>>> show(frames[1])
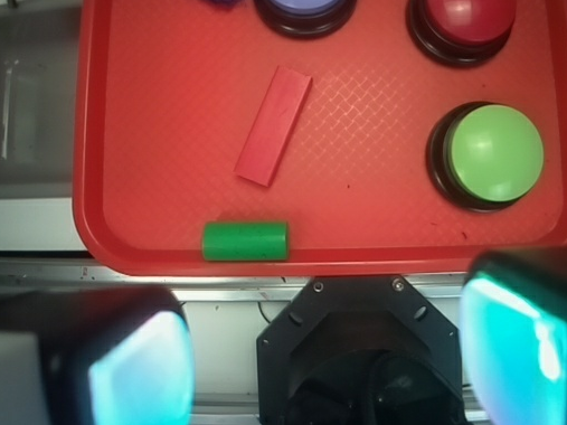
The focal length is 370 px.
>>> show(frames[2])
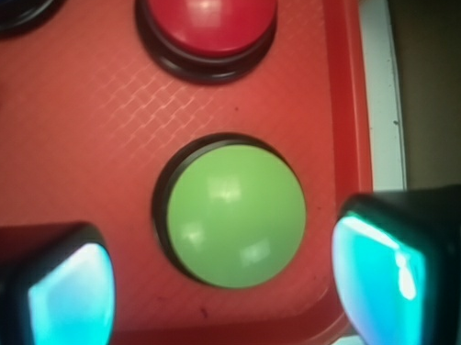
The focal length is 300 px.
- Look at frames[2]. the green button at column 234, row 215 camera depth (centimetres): 14.5
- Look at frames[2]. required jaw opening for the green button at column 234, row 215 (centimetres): 7.0
